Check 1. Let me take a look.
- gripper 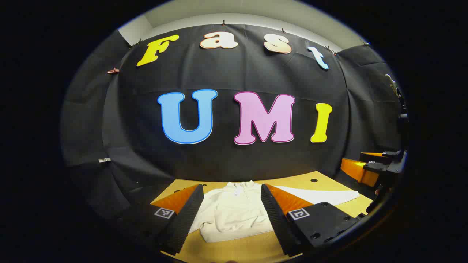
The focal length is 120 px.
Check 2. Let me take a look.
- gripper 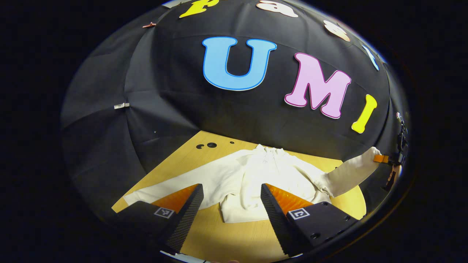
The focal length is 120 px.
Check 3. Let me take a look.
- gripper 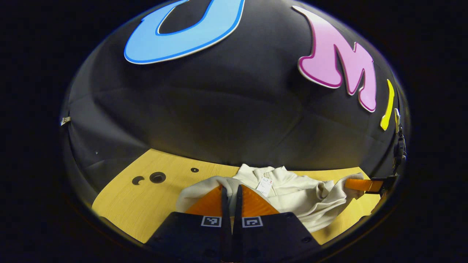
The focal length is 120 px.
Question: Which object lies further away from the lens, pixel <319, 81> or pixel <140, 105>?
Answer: Of pixel <319, 81> and pixel <140, 105>, the more distant from the viewpoint is pixel <140, 105>.

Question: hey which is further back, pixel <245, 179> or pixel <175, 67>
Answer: Of pixel <245, 179> and pixel <175, 67>, the one farther from the camera is pixel <245, 179>.

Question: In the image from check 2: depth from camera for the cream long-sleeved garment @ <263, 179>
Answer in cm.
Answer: Seen from the camera, the cream long-sleeved garment @ <263, 179> lies at a depth of 44.5 centimeters.

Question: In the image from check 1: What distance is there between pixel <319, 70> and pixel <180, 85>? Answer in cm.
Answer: From pixel <319, 70> to pixel <180, 85> it is 95.4 centimeters.

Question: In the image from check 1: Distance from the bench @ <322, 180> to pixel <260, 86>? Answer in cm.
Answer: In the real scene, pixel <260, 86> and the bench @ <322, 180> are separated by 79.0 centimeters, point to point.

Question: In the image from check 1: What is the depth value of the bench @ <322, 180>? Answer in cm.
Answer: Along the camera's viewing axis, the bench @ <322, 180> is 55.9 centimeters out.

